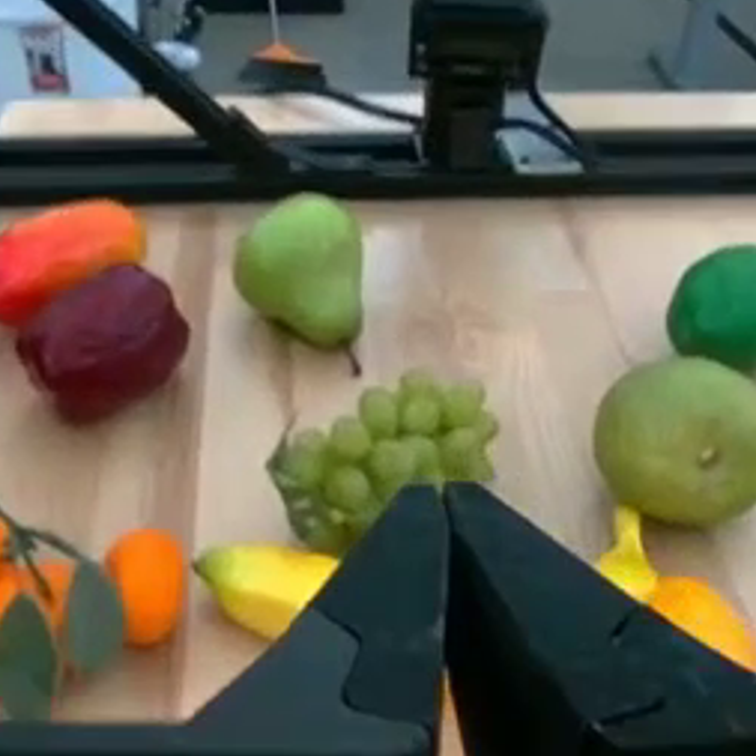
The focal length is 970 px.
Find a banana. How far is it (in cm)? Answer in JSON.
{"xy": [267, 578], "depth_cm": 37.8}
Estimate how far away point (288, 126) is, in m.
0.752
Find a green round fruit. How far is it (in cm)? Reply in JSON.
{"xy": [685, 440], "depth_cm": 40.7}
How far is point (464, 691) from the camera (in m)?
0.090
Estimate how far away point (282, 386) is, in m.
0.517
